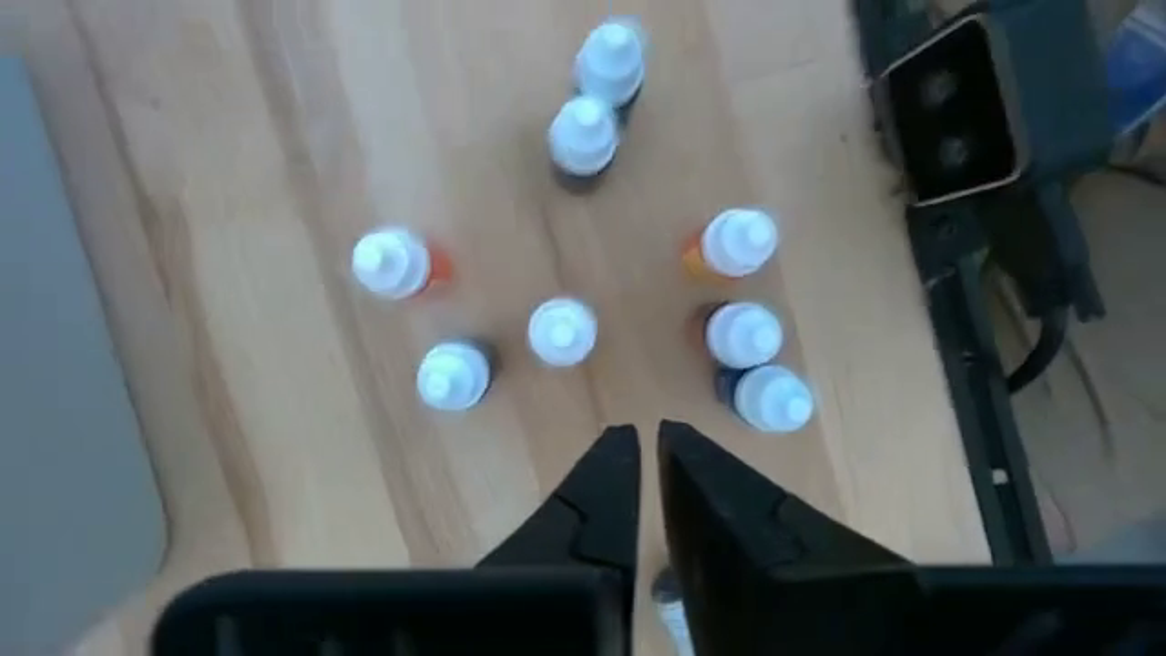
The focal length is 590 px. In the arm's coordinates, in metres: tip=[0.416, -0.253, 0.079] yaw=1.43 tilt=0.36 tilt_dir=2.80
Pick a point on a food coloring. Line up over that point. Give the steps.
Food coloring: at (560, 328)
Where the gripper would land: (601, 394)
Gap right in the image ≈ -0.014 m
Gap up in the image ≈ 0.020 m
Image right, in the arm's axes = (cos(yaw), sin(yaw)) = (cos(1.43), sin(1.43)) = (0.140, 0.990)
Image up, in the arm's axes = (-sin(yaw), cos(yaw)) = (-0.990, 0.140)
Move = gap right × image right + gap up × image up = -0.014 × (0.140, 0.990) + 0.020 × (-0.990, 0.140) = (-0.022, -0.011) m
Target = tip + move = (0.416, -0.253) + (-0.022, -0.011) = (0.394, -0.264) m
Length of the move = √((-0.022)² + (-0.011)²) = 0.025 m
Lined up before the move (within 0.02 m)? 0.025 ≥ 0.02, so no
